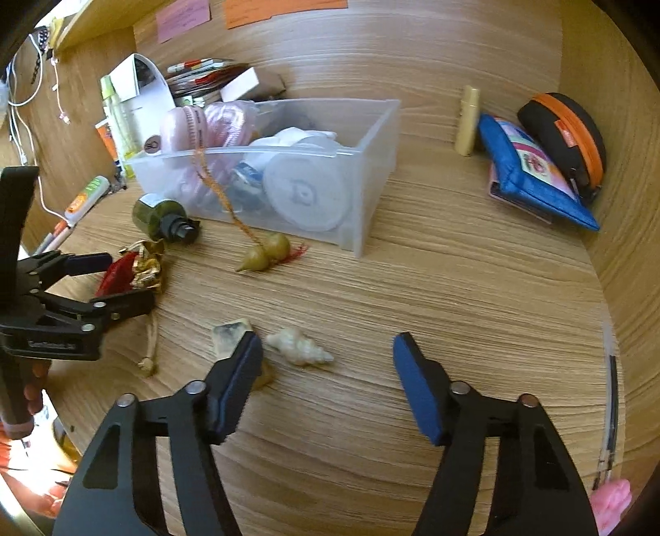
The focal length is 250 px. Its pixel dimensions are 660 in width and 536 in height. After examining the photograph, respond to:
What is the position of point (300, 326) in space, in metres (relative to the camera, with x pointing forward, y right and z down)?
(0.144, -0.015, 0.030)

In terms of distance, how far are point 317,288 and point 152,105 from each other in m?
0.41

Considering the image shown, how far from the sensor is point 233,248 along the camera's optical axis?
0.19 m

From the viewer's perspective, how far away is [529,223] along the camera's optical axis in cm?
19.3

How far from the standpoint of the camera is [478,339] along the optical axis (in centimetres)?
12.8

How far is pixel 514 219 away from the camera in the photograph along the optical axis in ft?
0.64

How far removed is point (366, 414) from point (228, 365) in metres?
0.07

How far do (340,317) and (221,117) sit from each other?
22.6cm

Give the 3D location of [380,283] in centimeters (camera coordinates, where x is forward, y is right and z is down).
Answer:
(16.0, 3.5, 0.6)

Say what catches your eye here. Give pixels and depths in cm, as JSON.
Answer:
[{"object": "wood-grain worktop", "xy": [453, 288], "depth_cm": 15.3}, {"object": "shell", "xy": [298, 348], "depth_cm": 12.2}]

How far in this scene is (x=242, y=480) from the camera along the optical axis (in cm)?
8.7

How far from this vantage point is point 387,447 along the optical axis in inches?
3.81

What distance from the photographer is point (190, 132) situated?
0.17 meters

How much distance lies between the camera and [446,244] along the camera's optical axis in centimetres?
18.0

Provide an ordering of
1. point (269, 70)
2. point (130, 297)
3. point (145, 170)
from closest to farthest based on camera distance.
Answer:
point (130, 297)
point (145, 170)
point (269, 70)

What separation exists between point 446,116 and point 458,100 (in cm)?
3.3

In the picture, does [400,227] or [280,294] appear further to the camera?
[400,227]

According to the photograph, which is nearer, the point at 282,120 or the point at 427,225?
the point at 427,225
